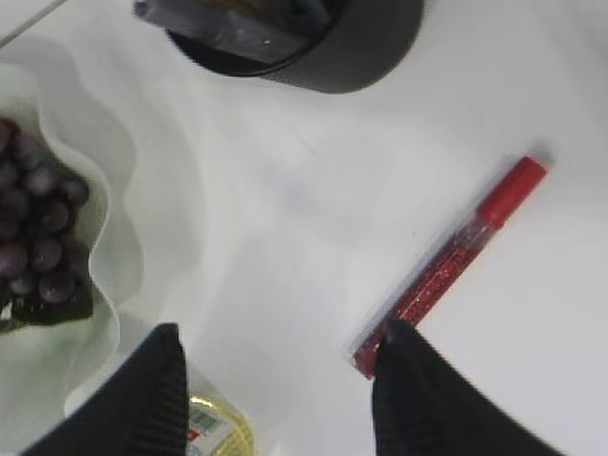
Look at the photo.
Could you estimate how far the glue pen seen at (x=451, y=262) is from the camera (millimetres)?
289
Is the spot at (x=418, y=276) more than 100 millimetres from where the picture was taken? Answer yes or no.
yes
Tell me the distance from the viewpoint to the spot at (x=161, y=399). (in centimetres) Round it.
10
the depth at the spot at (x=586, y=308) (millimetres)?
279
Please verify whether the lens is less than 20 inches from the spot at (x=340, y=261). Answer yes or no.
yes
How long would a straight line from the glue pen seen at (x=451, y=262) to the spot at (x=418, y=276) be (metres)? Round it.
0.02
